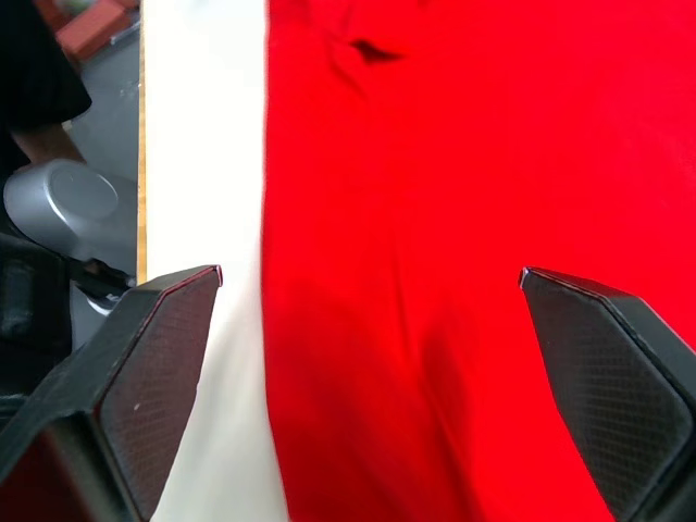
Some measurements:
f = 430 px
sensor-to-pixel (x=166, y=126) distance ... 234 mm
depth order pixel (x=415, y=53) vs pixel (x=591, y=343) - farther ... pixel (x=415, y=53)
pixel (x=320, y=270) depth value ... 179 mm
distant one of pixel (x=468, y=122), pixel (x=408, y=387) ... pixel (x=468, y=122)
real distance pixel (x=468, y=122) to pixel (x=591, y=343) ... 164 mm
